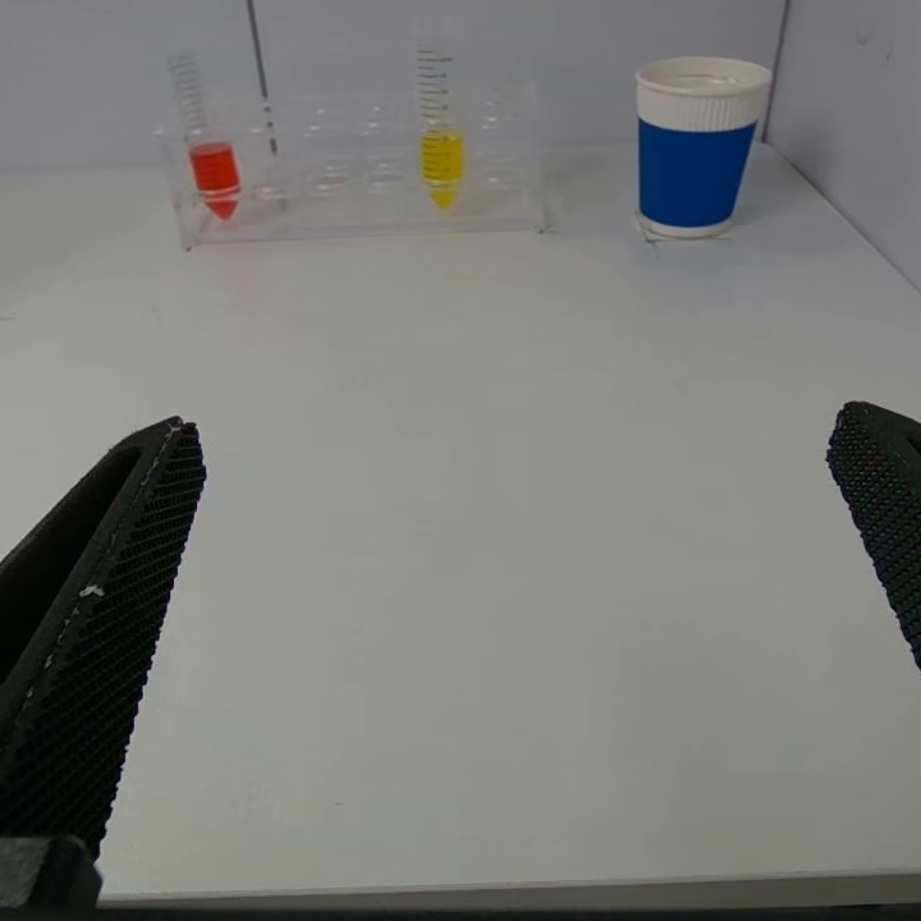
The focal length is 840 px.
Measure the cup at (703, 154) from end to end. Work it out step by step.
True span ≈ 10.8 cm
Opposite edges: (703, 58), (703, 236)
Span in pixels = 236 - 58 = 178 px
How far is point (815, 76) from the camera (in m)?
0.577
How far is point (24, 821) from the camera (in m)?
0.073
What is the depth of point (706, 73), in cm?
50.7
